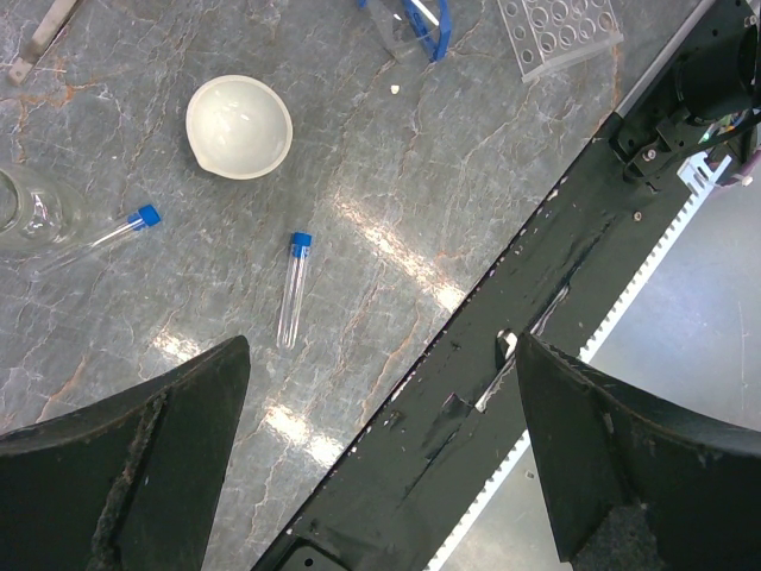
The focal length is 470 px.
What's the actual width across the white dome-shaped dish?
a. 0.106m b. 0.279m c. 0.065m d. 0.172m
c
What is the distance between the camera and the white dome-shaped dish?
a. 0.577m b. 0.304m
b
